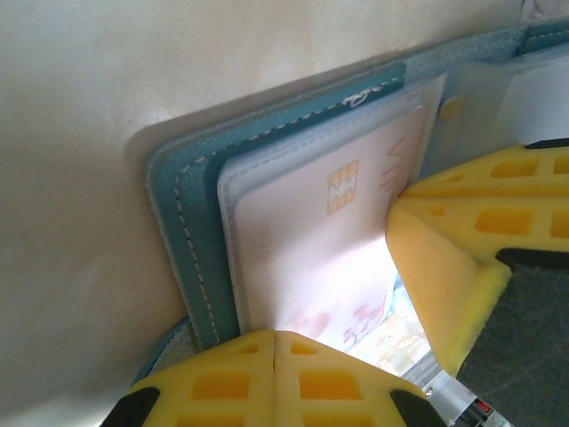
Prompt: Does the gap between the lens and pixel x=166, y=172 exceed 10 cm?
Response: no

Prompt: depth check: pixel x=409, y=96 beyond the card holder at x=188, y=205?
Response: yes

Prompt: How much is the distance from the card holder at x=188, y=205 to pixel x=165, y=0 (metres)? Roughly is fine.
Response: Estimated: 0.03 m.

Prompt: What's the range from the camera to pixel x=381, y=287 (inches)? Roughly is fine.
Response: It's 5 in away.

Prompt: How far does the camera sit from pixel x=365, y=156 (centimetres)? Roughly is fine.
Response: 8 cm, roughly.

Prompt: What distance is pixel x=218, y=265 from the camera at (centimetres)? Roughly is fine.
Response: 7 cm or so.

